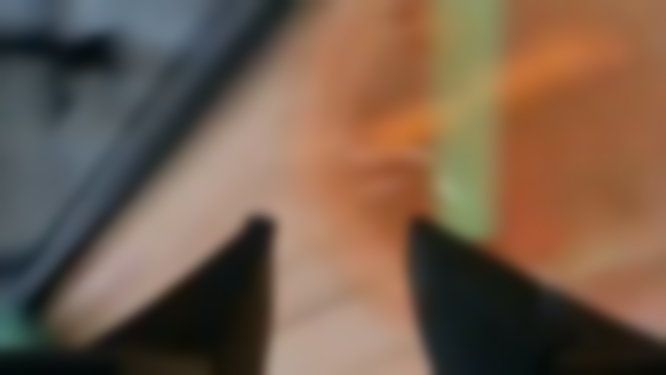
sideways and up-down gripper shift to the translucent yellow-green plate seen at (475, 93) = 6 cm right, 0 cm up.
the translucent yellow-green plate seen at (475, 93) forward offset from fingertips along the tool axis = 10 cm.
